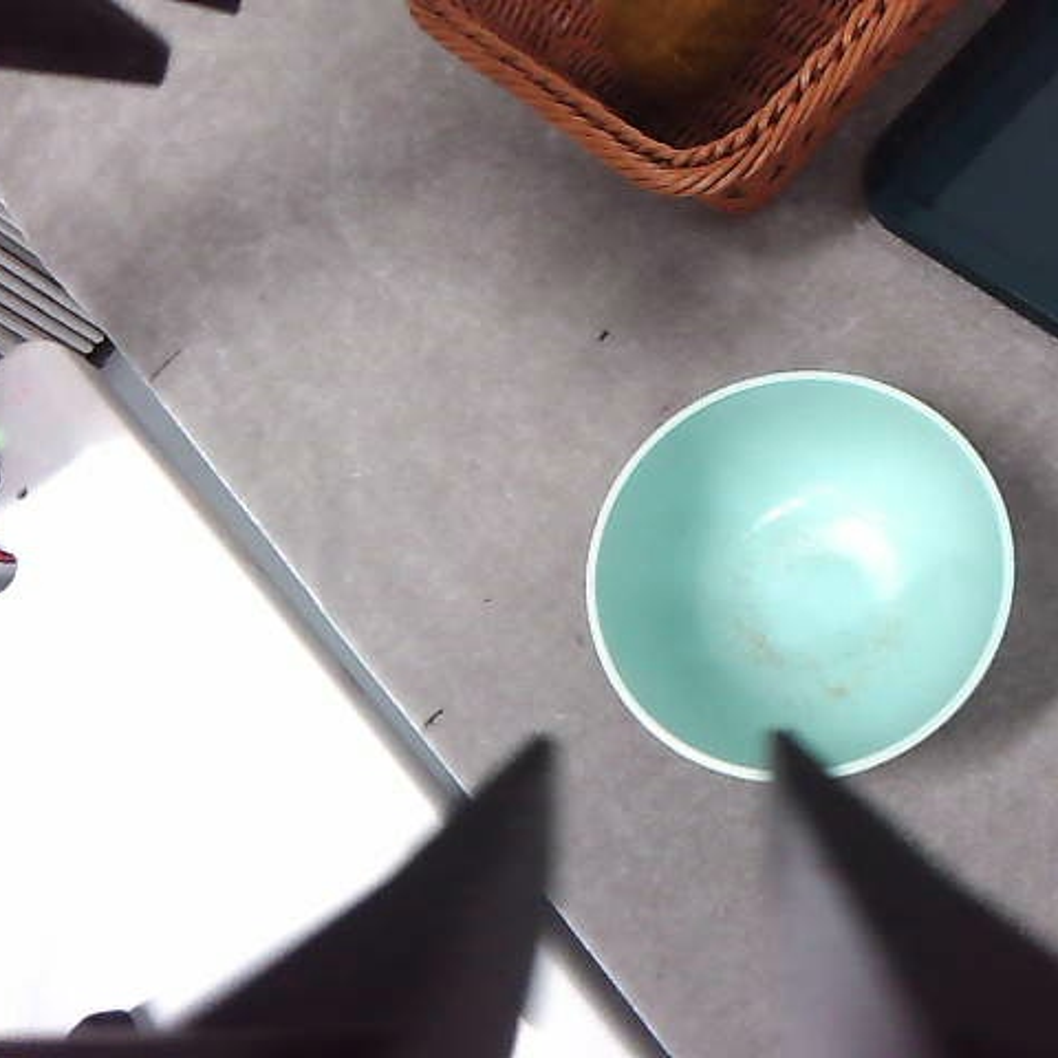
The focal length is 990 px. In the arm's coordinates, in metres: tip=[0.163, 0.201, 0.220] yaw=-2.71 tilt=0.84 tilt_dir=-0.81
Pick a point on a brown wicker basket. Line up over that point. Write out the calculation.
Brown wicker basket: at (735, 148)
Going straight down, the gripper lands at: (877, 878)
Offset right in the picture ≈ -0.018 m
Offset up in the picture ≈ 0.217 m
Picture right, in the arm's axes = (cos(yaw), sin(yaw)) = (cos(-2.71), sin(-2.71)) = (-0.908, -0.418)
Picture up, in the arm's axes = (-sin(yaw), cos(yaw)) = (0.418, -0.908)
Move = offset right · picture right + offset up · picture up = -0.018 · (-0.908, -0.418) + 0.217 · (0.418, -0.908) = (0.107, -0.190) m
New position = tip + move = (0.163, 0.201) + (0.107, -0.190) = (0.270, 0.011) m
Distance to move = √(0.107² + (-0.190)²) = 0.218 m
Already lined up (within 0.02 m)? 0.218 ≥ 0.02, so no
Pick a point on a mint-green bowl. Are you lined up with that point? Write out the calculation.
Mint-green bowl: at (799, 571)
Going straight down, the gripper lands at: (877, 878)
Offset right in the picture ≈ -0.016 m
Offset up in the picture ≈ 0.096 m
Picture right, in the arm's axes = (cos(yaw), sin(yaw)) = (cos(-2.71), sin(-2.71)) = (-0.908, -0.418)
Picture up, in the arm's axes = (-sin(yaw), cos(yaw)) = (0.418, -0.908)
Move = offset right · picture right + offset up · picture up = -0.016 · (-0.908, -0.418) + 0.096 · (0.418, -0.908) = (0.055, -0.080) m
New position = tip + move = (0.163, 0.201) + (0.055, -0.080) = (0.218, 0.121) m
Distance to move = √(0.055² + (-0.080)²) = 0.097 m
Lined up (within 0.02 m)? 0.097 ≥ 0.02, so no
